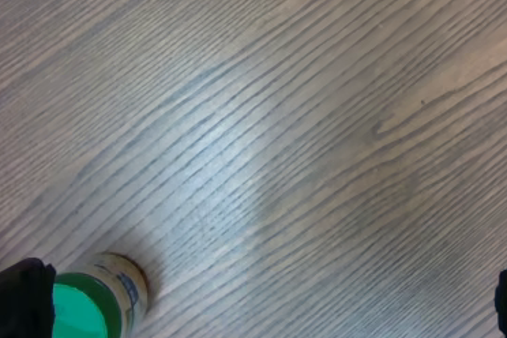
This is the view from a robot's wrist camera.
Along the direction of approach, how far does the green-lidded jar located at x=101, y=292 lie ahead of the tips? A rough figure will do.
Answer: 0.13 m
Left or right of the claw is the green-lidded jar located at x=101, y=292?
Answer: Left
My hand camera: how far up or down to the green-lidded jar located at x=101, y=292 from my aim? A rough figure will do.
Answer: 0.14 m down
